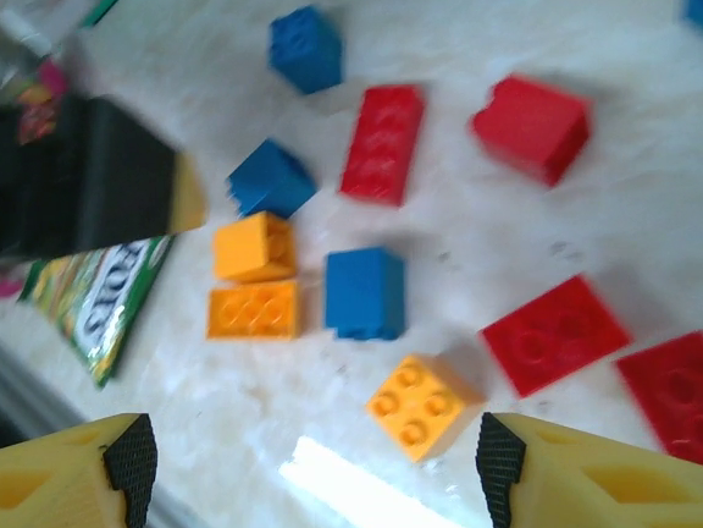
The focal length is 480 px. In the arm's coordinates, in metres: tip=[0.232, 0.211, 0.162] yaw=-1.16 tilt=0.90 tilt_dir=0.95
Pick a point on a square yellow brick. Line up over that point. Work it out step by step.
Square yellow brick: at (254, 247)
Where the gripper would land: (498, 414)
Gap right in the image ≈ -0.117 m
Gap up in the image ≈ 0.090 m
Image right, in the arm's axes = (cos(yaw), sin(yaw)) = (cos(-1.16), sin(-1.16)) = (0.399, -0.917)
Image up, in the arm's axes = (-sin(yaw), cos(yaw)) = (0.917, 0.399)
Move = gap right × image right + gap up × image up = -0.117 × (0.399, -0.917) + 0.090 × (0.917, 0.399) = (0.036, 0.143) m
New position = tip + move = (0.232, 0.211) + (0.036, 0.143) = (0.268, 0.354) m
Distance to move = √(0.036² + 0.143²) = 0.147 m
Lined up already (within 0.02 m)? 0.147 ≥ 0.02, so no
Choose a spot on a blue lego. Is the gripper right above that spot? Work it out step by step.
Blue lego: at (365, 278)
Where the gripper would land: (498, 414)
Gap right in the image ≈ -0.048 m
Gap up in the image ≈ 0.063 m
Image right, in the arm's axes = (cos(yaw), sin(yaw)) = (cos(-1.16), sin(-1.16)) = (0.399, -0.917)
Image up, in the arm's axes = (-sin(yaw), cos(yaw)) = (0.917, 0.399)
Move = gap right × image right + gap up × image up = -0.048 × (0.399, -0.917) + 0.063 × (0.917, 0.399) = (0.039, 0.069) m
New position = tip + move = (0.232, 0.211) + (0.039, 0.069) = (0.271, 0.280) m
Distance to move = √(0.039² + 0.069²) = 0.079 m
Lined up (within 0.02 m)? 0.079 ≥ 0.02, so no
